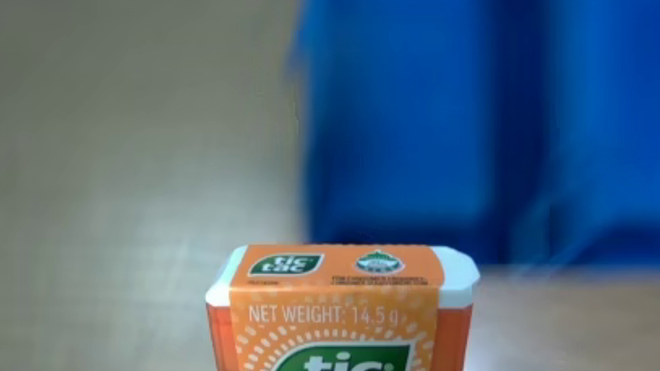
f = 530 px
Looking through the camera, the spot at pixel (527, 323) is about 249mm away.
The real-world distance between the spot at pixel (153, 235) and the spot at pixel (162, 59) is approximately 84mm.
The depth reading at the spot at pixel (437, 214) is 240mm.
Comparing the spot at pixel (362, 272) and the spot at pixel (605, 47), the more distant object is the spot at pixel (605, 47).
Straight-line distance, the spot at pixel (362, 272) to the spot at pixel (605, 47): 231mm.
